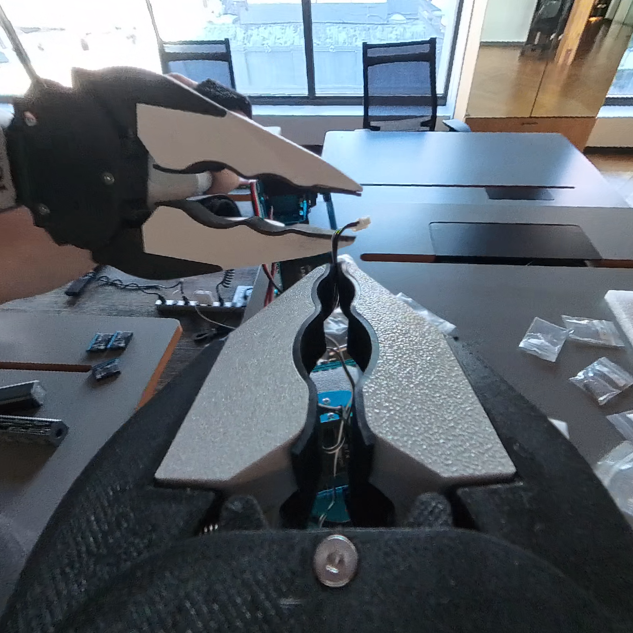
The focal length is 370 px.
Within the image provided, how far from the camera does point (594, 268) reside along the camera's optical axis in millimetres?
530

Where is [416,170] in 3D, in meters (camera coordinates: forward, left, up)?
(1.602, -0.448, 0.648)

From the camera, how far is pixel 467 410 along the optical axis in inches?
2.97

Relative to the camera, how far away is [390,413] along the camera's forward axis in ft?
0.250

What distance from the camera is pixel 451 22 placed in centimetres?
276.6

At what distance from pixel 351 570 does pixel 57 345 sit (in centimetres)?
112.0

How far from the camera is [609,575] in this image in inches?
2.00

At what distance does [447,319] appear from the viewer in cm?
47.9

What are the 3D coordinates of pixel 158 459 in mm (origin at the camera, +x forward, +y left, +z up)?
(71, 28, -26)

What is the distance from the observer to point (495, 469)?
0.065 m

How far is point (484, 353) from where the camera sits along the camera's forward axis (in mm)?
438

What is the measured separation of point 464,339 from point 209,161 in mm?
384

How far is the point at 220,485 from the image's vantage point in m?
0.066

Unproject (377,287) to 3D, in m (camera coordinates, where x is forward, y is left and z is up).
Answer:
(0.116, -0.020, 0.009)

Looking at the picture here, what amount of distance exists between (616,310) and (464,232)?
0.802 ft
